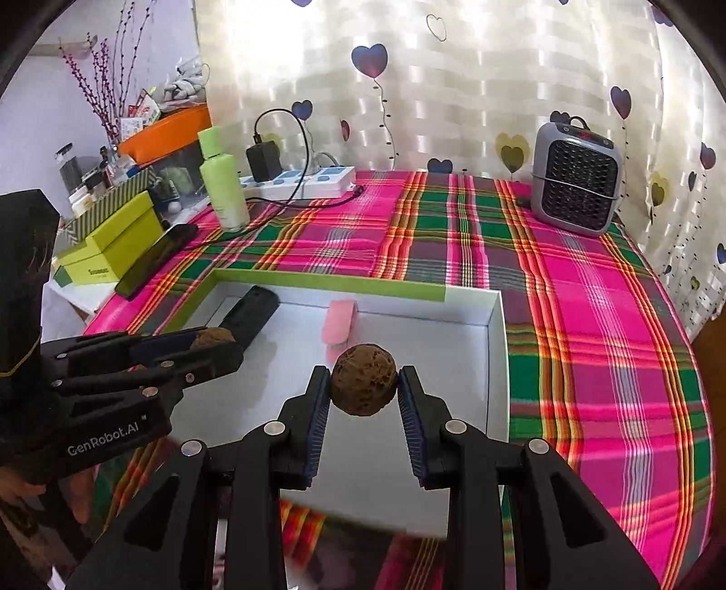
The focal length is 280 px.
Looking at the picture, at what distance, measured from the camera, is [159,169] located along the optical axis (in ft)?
1.401

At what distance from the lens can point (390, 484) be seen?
12.7cm

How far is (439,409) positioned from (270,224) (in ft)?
1.093

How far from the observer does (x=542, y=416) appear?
13.6 cm

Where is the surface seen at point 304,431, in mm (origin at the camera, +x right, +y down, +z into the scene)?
(-17, 39, 78)

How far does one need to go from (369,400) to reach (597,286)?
258 mm

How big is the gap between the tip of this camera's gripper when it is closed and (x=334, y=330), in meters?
0.055

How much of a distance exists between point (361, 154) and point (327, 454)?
1.616 ft

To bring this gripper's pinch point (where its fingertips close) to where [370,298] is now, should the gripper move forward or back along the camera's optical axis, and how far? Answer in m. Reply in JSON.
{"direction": "forward", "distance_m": 0.073}

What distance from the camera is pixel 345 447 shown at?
0.145m

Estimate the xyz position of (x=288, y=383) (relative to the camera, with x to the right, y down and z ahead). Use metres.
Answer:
(-0.049, 0.054, 0.180)

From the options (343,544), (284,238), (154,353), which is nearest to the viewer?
(343,544)

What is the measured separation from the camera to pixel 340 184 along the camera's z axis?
0.377m

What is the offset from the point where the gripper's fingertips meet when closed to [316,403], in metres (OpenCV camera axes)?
(-0.017, -0.002, -0.037)

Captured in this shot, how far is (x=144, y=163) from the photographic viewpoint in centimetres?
41.3

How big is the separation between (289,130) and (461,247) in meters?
0.454

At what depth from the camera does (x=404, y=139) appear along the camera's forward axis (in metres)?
0.426

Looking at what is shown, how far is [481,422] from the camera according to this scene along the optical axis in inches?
5.59

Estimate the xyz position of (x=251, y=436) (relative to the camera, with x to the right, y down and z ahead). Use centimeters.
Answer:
(-3.3, 4.0, 7.3)

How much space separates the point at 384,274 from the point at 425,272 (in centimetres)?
3.7

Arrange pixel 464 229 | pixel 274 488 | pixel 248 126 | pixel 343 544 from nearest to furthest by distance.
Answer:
pixel 274 488 → pixel 343 544 → pixel 464 229 → pixel 248 126

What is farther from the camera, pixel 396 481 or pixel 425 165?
pixel 425 165

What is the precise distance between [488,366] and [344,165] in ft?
1.536

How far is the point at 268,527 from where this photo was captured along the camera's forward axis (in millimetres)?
43

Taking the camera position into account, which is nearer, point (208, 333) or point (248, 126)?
point (208, 333)

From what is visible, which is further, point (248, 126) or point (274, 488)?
point (248, 126)

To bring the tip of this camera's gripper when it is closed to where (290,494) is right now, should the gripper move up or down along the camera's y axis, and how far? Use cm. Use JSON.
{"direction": "down", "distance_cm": 6.9}
